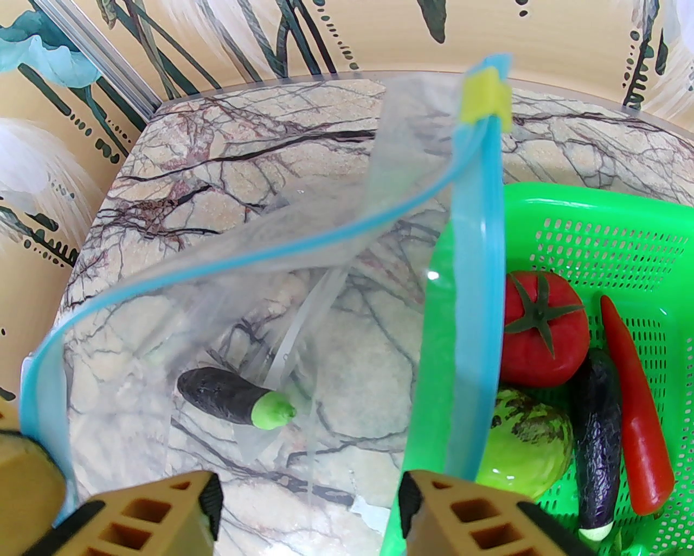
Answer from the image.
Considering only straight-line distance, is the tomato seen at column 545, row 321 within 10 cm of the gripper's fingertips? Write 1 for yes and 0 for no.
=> 0
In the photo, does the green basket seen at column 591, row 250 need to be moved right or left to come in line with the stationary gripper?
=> left
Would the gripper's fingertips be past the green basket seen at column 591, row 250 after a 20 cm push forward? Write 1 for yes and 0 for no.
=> 1
